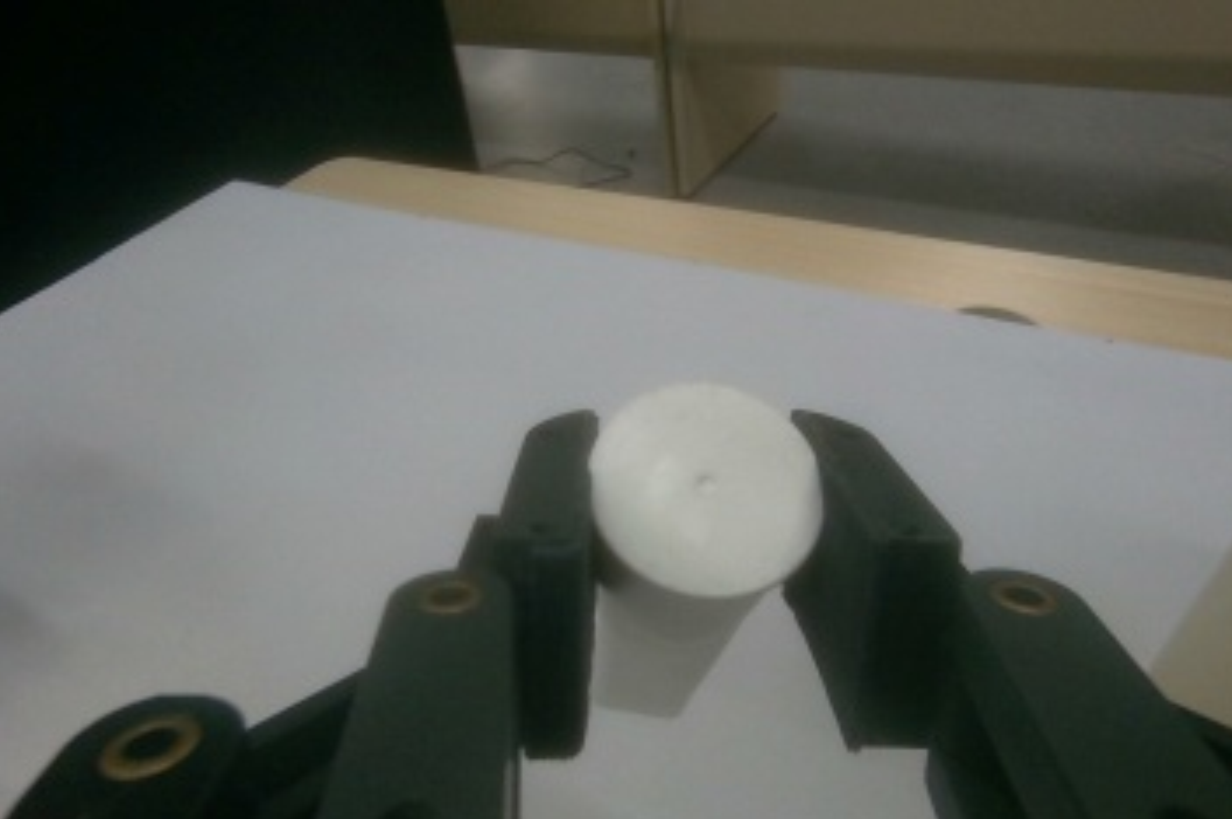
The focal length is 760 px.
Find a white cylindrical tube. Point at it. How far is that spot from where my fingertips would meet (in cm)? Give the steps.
Where the fingertips would meet: pixel (682, 464), depth: about 11.2 cm
White cylindrical tube: pixel (708, 498), depth: about 8.6 cm
Ahead = object depth - fingertip depth = 8.6 - 11.2 = -2.6 cm
Right of the fingertips: about 0.1 cm
Down from the fingertips: about 0.2 cm
Distance = sqrt(ahead^2 + right^2 + down^2) = sqrt((-2.6)^2 + 0.1^2 + 0.2^2) = 2.6 cm
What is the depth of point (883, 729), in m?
0.077
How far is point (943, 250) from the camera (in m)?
0.427
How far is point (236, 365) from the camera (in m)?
0.398
